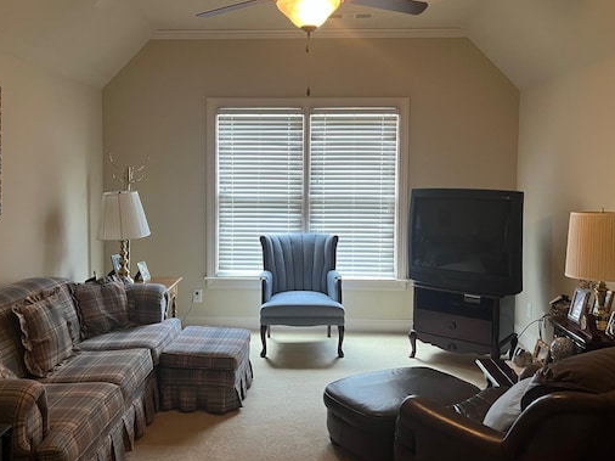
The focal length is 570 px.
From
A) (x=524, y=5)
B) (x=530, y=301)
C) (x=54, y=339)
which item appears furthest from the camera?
(x=530, y=301)

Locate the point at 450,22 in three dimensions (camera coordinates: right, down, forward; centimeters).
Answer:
(125, -182, 495)

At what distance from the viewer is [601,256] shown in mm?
3136

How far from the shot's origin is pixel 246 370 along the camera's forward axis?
13.0 ft

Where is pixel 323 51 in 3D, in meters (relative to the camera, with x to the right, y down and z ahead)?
(0.15, -1.66, 5.21)

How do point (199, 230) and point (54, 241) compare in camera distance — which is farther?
point (199, 230)

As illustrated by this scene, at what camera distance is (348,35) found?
5156 mm

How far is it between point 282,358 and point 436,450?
2437mm

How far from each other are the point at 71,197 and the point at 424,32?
343cm

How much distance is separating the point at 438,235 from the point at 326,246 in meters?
1.02

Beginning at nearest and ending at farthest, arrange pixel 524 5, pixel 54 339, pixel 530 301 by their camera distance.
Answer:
1. pixel 54 339
2. pixel 524 5
3. pixel 530 301

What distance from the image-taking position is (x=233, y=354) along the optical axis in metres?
3.60

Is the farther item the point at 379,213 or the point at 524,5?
the point at 379,213

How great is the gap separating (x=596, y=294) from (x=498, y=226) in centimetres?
109

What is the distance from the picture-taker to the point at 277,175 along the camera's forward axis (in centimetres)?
540

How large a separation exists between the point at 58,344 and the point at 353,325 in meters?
2.99

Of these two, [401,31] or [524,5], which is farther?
[401,31]

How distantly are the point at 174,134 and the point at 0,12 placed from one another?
2.22m

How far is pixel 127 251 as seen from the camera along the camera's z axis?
4621 millimetres

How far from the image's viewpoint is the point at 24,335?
9.87 feet

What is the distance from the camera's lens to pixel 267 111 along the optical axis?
209 inches

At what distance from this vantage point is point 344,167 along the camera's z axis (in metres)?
5.39

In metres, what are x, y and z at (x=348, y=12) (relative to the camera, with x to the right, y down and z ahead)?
(0.33, -1.75, 4.53)
